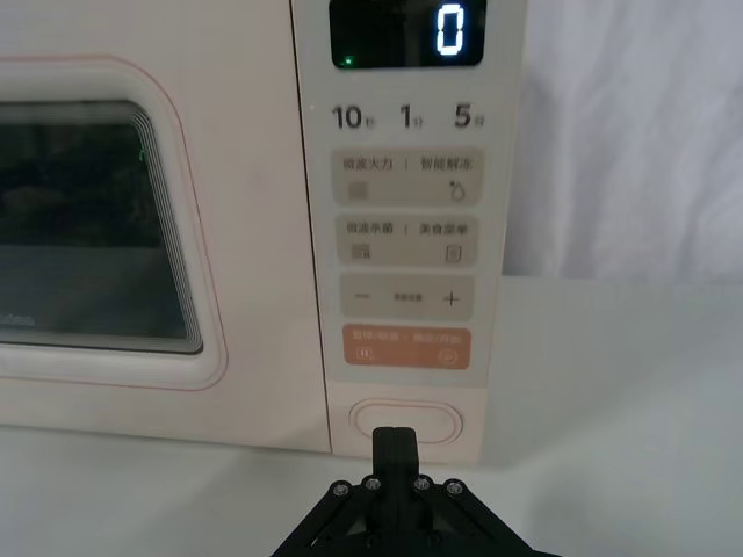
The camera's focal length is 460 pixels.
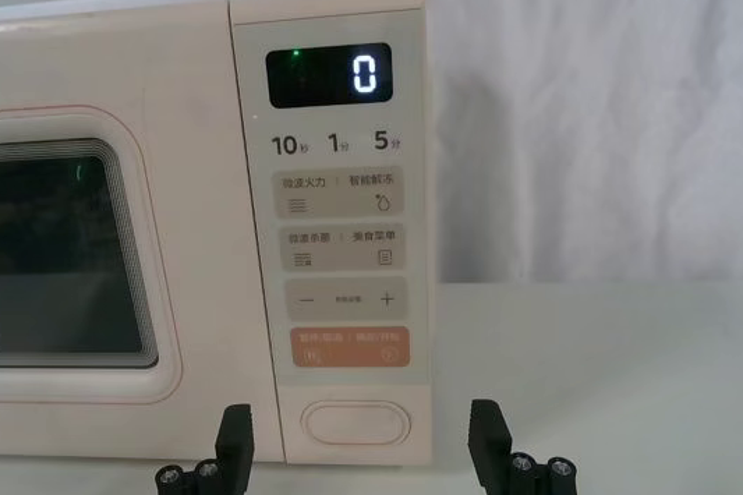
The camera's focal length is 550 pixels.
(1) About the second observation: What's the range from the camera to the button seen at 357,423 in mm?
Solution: The distance from the camera to the button seen at 357,423 is 288 mm.
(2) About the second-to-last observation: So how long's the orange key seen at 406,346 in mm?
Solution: The estimated length of the orange key seen at 406,346 is 58 mm.
